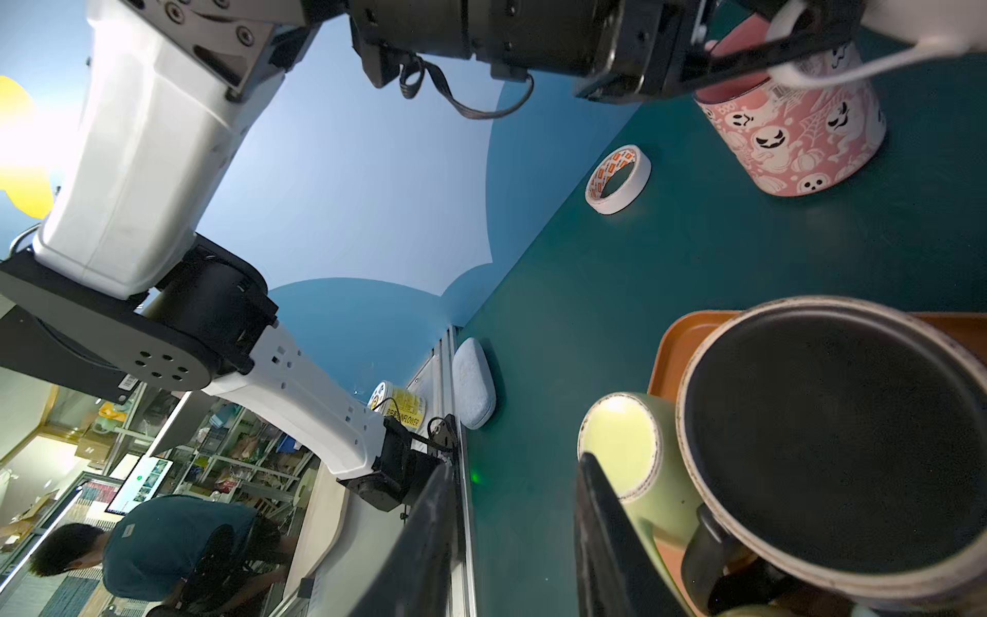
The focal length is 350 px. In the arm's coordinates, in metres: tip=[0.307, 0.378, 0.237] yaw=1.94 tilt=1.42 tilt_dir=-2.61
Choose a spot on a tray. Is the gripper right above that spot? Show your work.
Tray: at (680, 341)
Spot straight below the gripper: (728, 573)
Gap right in the image: about 0.009 m (measured in the arm's xy plane; from this camera angle, the point appears left of the landing spot)
Gap up in the image: about 0.166 m
Image right, in the arm's axes = (cos(yaw), sin(yaw)) = (cos(1.94), sin(1.94)) = (-0.361, 0.933)
Image up, in the arm's axes = (-sin(yaw), cos(yaw)) = (-0.933, -0.361)
Move = gap right * image right + gap up * image up = 0.009 * (-0.361, 0.933) + 0.166 * (-0.933, -0.361) = (-0.158, -0.052) m
New position = tip + move = (0.307, 0.378) + (-0.158, -0.052) = (0.149, 0.326) m
Length of the move = sqrt((-0.158)^2 + (-0.052)^2) = 0.166 m
Lined up (within 0.02 m)? 0.166 >= 0.02, so no
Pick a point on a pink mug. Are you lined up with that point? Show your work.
Pink mug: at (803, 138)
Spot straight below the gripper: (728, 573)
Gap right in the image: about 0.160 m
Gap up in the image: about 0.207 m
Image right, in the arm's axes = (cos(yaw), sin(yaw)) = (cos(1.94), sin(1.94)) = (-0.361, 0.933)
Image up, in the arm's axes = (-sin(yaw), cos(yaw)) = (-0.933, -0.361)
Move = gap right * image right + gap up * image up = 0.160 * (-0.361, 0.933) + 0.207 * (-0.933, -0.361) = (-0.251, 0.075) m
New position = tip + move = (0.307, 0.378) + (-0.251, 0.075) = (0.056, 0.453) m
Length of the move = sqrt((-0.251)^2 + 0.075^2) = 0.262 m
Lined up (within 0.02 m)? 0.262 >= 0.02, so no
